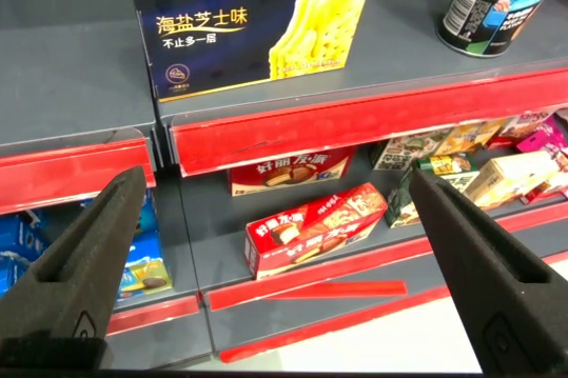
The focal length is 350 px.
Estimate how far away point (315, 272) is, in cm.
63.0
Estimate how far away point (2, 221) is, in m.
0.508
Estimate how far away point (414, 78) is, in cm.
30.4
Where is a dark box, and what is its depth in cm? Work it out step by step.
Location: (248, 42)
Edges: (148, 51), (349, 51)
Size in pixels = 349 - 148 = 201 px
Real size: about 16.3 cm
Depth = focal length * real size / size in pixels = 350 * 16.3 / 201 = 28.4 cm
